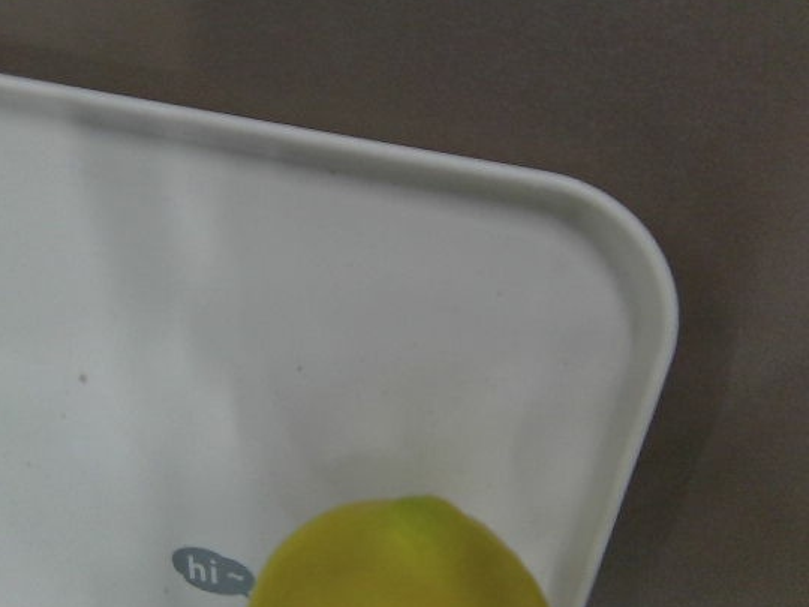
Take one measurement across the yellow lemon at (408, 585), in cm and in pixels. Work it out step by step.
Actual size ≈ 5.7 cm
Endpoints: (256, 585), (537, 585)
Apparent size = 537 - 256 = 281 px
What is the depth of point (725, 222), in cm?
15.1
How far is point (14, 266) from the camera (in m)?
0.20
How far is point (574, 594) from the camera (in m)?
0.18
